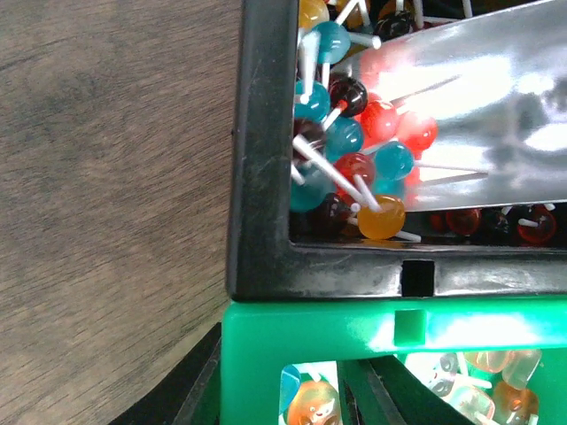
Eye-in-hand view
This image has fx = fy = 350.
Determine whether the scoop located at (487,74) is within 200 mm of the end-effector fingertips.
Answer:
Yes
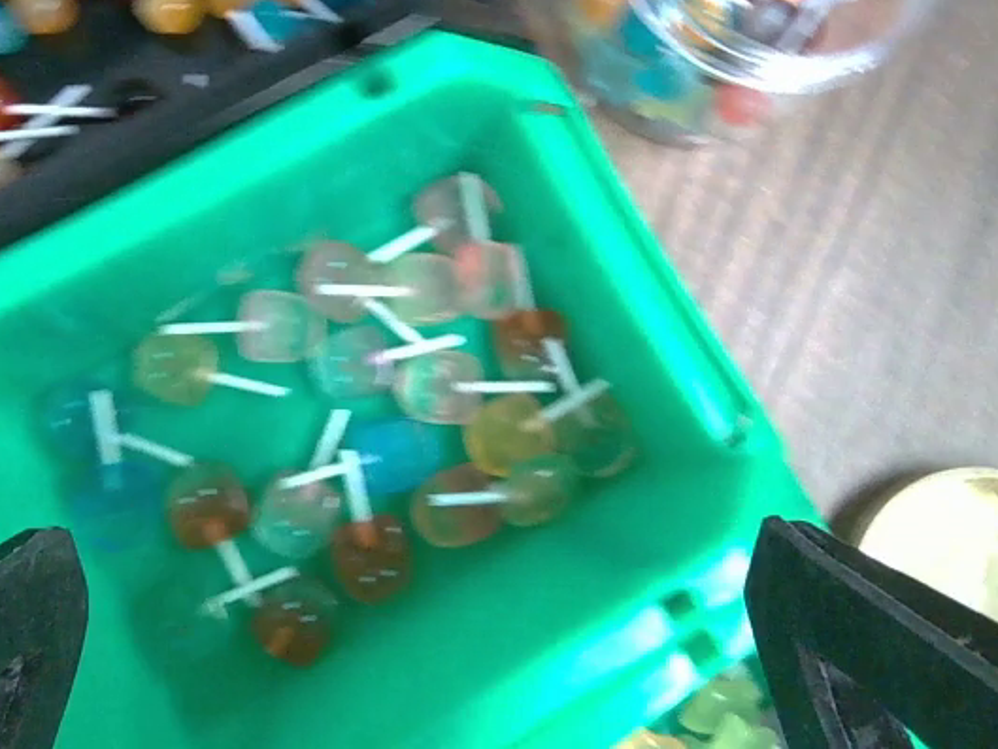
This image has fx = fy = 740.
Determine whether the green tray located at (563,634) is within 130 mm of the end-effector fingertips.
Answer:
Yes
